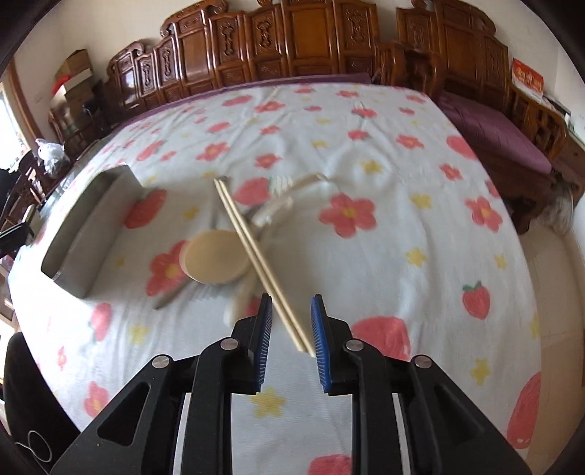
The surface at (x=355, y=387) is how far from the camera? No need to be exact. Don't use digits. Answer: six centimetres
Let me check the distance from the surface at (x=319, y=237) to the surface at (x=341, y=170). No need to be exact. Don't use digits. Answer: ten centimetres
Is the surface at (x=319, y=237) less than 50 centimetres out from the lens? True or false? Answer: true
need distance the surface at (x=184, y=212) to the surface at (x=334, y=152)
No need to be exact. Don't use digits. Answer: twenty centimetres
